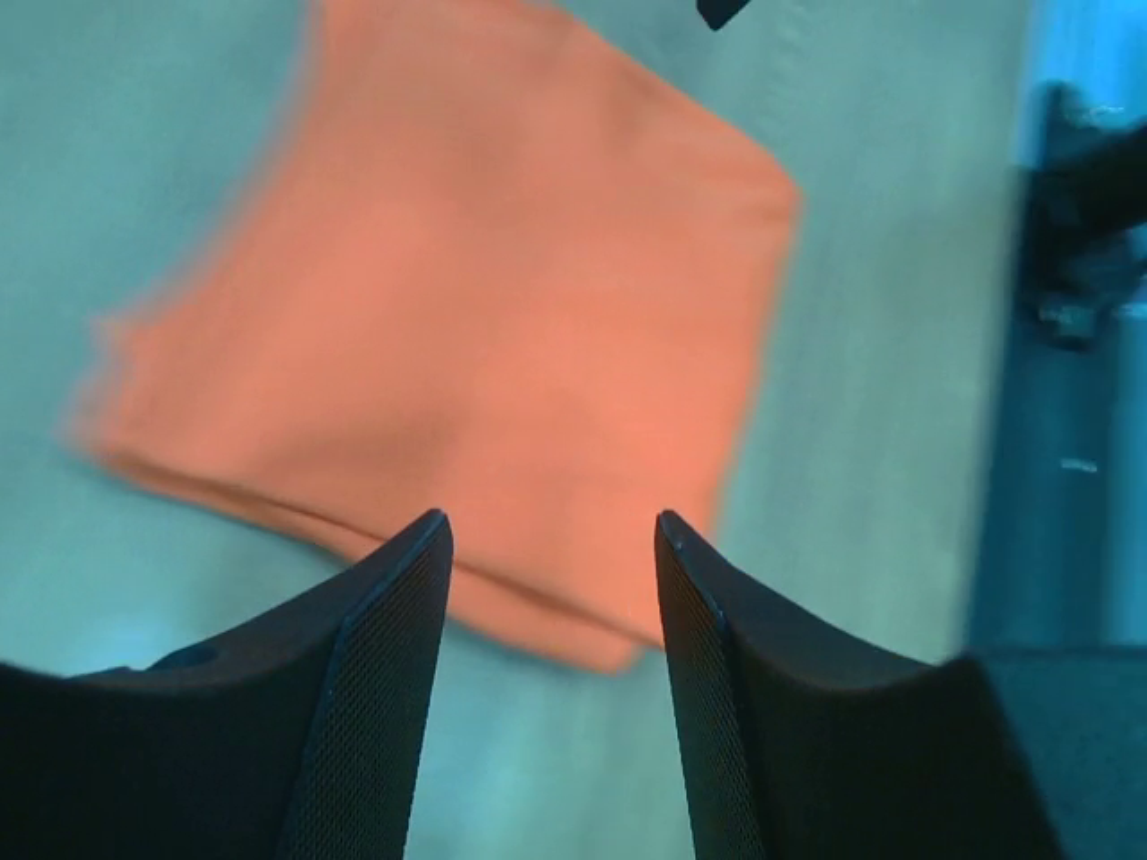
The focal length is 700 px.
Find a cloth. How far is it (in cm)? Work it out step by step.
Position in the image: (484, 296)
Opposite edges: (243, 202), (744, 417)
Span in the image = √((744 - 243)² + (417 - 202)²) = 545 px
Actual span ≈ 22.3 cm
Distance = focal length · actual span / span in the image = 700 · 22.3 / 545 = 28.6 cm
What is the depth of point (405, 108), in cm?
28.3
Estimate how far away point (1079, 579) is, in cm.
42.4
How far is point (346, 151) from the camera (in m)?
0.268
